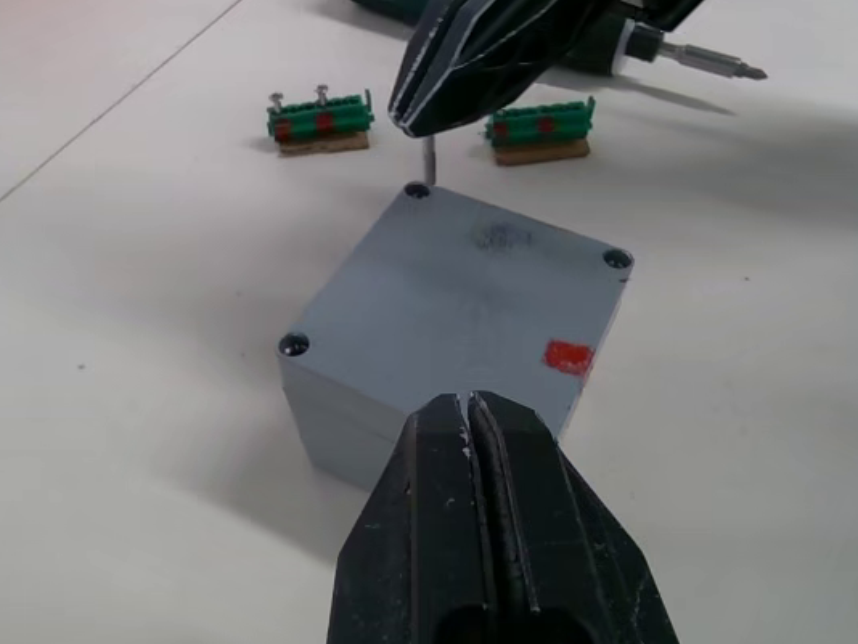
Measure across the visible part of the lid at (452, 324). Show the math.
Real size ≈ 7.1 cm
Edges: (333, 279), (587, 375)
Size in the image = √((587 - 333)² + (375 - 279)²) = 272 px
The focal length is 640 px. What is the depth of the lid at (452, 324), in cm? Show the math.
Distance from the camera = focal length · real size / size in the image = 640 · 7.1 / 272 = 16.7 cm
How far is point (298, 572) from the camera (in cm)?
18.1
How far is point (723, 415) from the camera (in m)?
0.209
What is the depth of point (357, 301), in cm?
16.9
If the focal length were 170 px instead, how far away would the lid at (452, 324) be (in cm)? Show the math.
Distance from the camera = focal length · real size / size in the image = 170 · 7.1 / 272 = 4.4 cm
